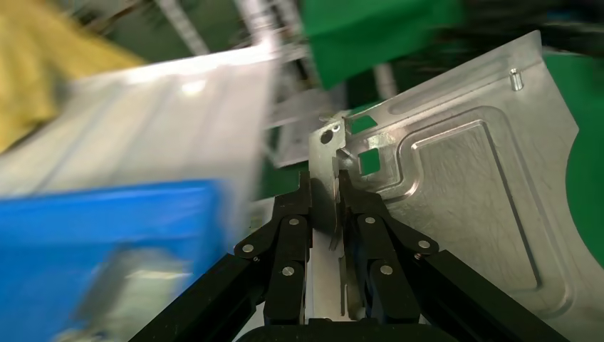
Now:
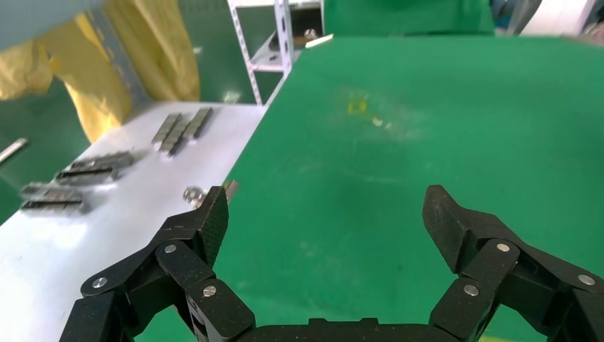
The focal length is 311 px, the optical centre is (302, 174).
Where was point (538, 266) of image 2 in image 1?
on the gripper
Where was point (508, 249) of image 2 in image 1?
on the gripper
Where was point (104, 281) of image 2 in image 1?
on the gripper
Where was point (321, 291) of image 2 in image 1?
out of view
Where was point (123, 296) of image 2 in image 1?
on the gripper
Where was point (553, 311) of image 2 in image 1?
on the gripper
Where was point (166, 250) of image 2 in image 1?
on the gripper
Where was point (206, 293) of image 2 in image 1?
on the gripper
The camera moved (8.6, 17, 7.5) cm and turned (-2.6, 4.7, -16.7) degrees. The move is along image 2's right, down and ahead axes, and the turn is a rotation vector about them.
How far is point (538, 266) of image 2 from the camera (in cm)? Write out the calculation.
Same point in image 1: it moves with the camera, so can't triangulate
Depth ≈ 9.9 cm
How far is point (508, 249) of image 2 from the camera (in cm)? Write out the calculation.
Same point in image 1: it moves with the camera, so can't triangulate
Depth ≈ 10.4 cm
